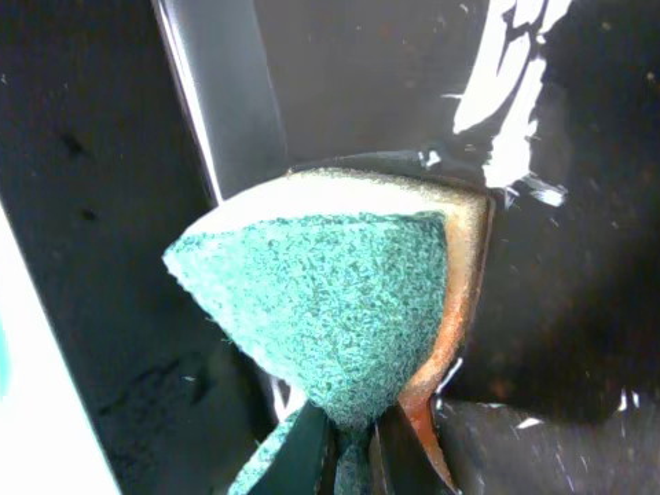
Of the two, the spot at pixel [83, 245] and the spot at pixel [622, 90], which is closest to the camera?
spot at pixel [622, 90]
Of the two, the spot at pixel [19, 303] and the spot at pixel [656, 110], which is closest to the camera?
spot at pixel [656, 110]
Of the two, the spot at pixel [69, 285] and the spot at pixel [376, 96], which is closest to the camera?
spot at pixel [376, 96]
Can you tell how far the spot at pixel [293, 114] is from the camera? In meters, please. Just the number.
0.096
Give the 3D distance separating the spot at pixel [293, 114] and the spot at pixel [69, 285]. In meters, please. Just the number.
0.067
